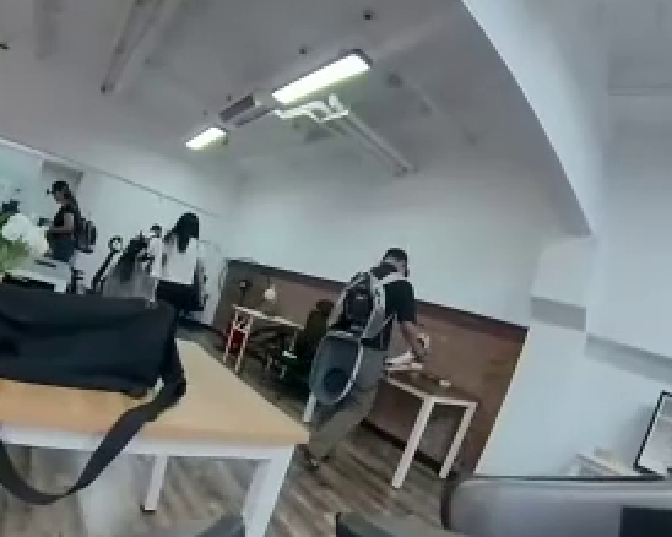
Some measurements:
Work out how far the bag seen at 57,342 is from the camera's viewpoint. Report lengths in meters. 0.551 metres
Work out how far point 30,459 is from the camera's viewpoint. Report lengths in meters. 1.152 metres
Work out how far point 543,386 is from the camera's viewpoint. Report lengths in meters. 2.434 metres
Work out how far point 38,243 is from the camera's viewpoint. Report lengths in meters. 0.745 metres
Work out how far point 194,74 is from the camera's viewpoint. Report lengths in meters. 4.421 metres
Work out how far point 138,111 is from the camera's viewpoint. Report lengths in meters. 5.464 metres
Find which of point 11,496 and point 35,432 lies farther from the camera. Point 11,496
